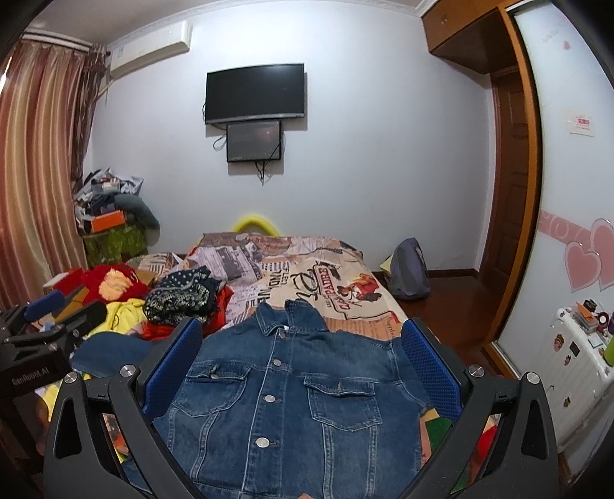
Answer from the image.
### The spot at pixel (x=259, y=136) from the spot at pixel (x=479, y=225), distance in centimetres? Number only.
210

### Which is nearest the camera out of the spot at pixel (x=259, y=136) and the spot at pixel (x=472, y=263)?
spot at pixel (x=259, y=136)

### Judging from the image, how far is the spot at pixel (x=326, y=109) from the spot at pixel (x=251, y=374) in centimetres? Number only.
168

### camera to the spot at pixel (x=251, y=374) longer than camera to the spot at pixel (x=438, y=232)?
No.

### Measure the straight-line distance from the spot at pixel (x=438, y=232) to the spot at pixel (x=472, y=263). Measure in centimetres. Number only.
62

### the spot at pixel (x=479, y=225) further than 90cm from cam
Yes.

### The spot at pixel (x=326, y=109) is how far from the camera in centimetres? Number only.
146

